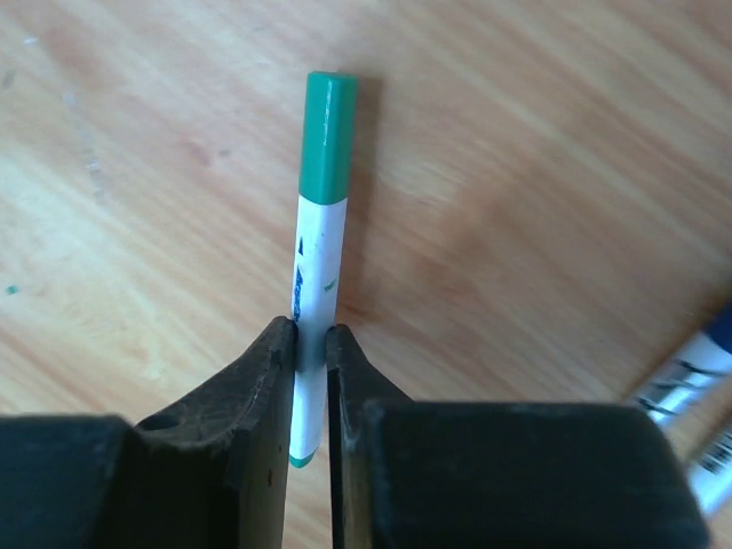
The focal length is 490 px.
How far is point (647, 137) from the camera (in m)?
0.109
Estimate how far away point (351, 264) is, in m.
0.146
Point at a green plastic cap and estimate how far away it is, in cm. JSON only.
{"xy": [333, 88], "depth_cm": 11.3}
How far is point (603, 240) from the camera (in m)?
0.121
